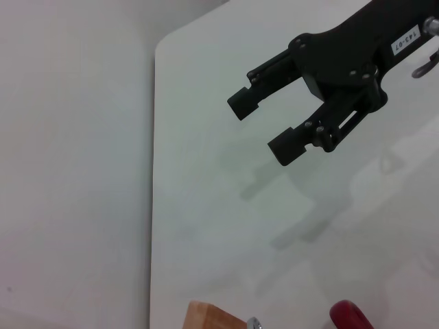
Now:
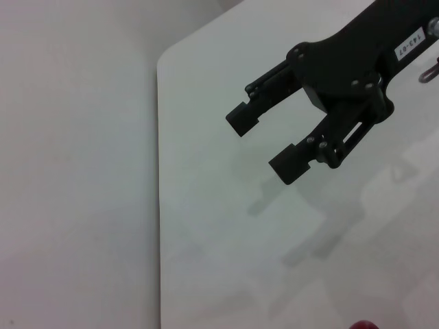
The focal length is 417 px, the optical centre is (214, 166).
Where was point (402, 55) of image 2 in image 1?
[398, 50]
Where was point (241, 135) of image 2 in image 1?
[240, 119]
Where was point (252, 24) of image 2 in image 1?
[252, 15]
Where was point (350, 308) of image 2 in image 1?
[334, 290]
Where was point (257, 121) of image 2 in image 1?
[257, 106]
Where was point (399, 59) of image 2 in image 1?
[395, 53]
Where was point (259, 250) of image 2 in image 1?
[249, 233]
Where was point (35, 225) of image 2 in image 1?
[32, 197]
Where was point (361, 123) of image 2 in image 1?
[356, 111]
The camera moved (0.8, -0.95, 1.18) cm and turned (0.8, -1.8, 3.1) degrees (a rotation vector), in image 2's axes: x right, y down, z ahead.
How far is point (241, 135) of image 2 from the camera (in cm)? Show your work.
In image 1: (240, 119)
Lens distortion: small
With the camera's turn undone = (240, 119) rotated by (-0.8, 1.8, -3.1) degrees = (251, 123)
Disparity in y = 123 − 135 = -12 px
Pixels from centre = 123 − 166 = -43 px
Depth = (focal length × move down − pixels from centre × move ahead) ÷ disparity = (417 × (-0.95) − (-43) × 1.18) ÷ (-12) = (-396.15 − (-50.74)) ÷ (-12) = -345.41 ÷ (-12) = 28.8 cm
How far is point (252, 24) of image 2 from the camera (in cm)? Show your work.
In image 1: (252, 15)
Lens distortion: small
With the camera's turn undone = (252, 15) rotated by (-0.8, 1.8, -3.1) degrees = (257, 19)
Disparity in x = 257 − 252 = 5 px, too small to triangulate
Estimated depth ≈ 53.2 cm
